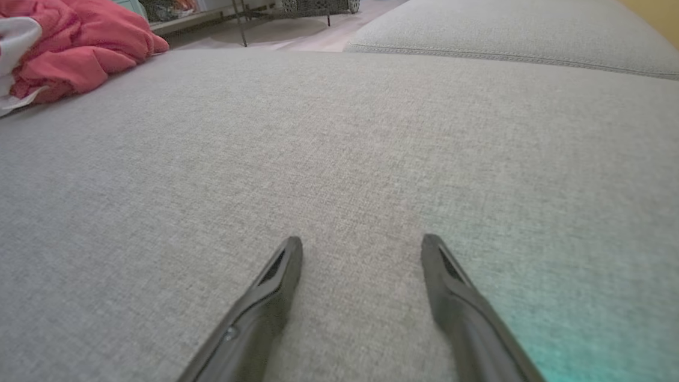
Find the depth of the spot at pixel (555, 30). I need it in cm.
about 44.6 cm

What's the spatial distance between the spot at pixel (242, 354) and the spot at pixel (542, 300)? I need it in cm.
about 8.3 cm

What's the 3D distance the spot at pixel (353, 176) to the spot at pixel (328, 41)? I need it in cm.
about 212.3 cm

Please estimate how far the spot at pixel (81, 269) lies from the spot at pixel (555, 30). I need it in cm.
about 60.6 cm

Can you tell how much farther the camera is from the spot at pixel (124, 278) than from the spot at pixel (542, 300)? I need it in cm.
about 2.8 cm

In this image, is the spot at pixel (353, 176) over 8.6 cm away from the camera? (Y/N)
Y

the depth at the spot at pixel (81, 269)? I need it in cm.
about 11.5 cm

